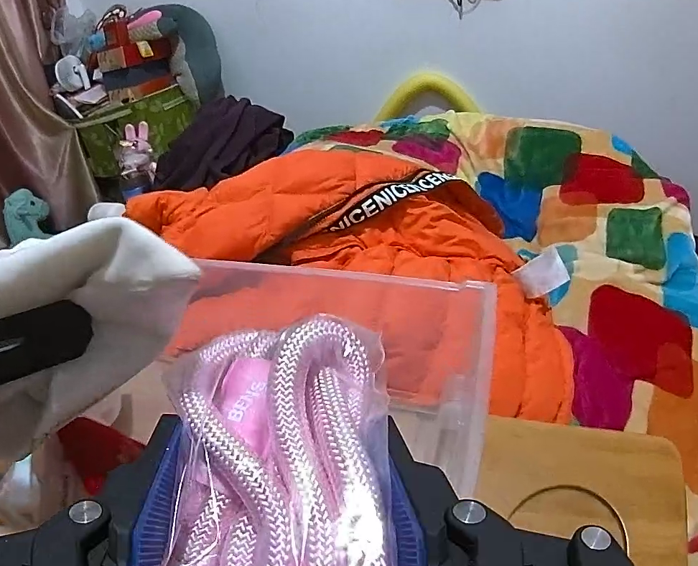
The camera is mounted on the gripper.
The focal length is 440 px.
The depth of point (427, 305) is 19.5 cm.
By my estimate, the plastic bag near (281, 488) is 8.9 cm from the camera.
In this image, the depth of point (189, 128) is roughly 97.0 cm.
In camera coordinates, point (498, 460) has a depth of 20.3 cm.
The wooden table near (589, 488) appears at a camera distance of 18.3 cm.
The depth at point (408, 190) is 37.6 cm.
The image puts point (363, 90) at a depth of 163.5 cm.
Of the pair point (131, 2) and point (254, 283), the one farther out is point (131, 2).
